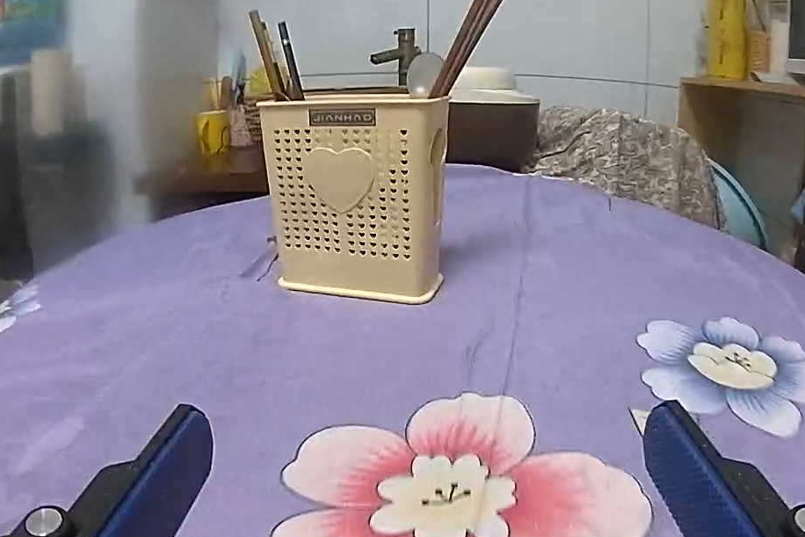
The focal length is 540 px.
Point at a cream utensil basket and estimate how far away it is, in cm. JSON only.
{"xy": [351, 163], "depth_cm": 38.7}
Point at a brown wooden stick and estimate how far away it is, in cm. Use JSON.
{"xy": [459, 48], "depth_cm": 40.3}
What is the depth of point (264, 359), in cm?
33.2
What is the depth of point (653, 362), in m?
0.323
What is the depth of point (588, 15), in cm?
128.2
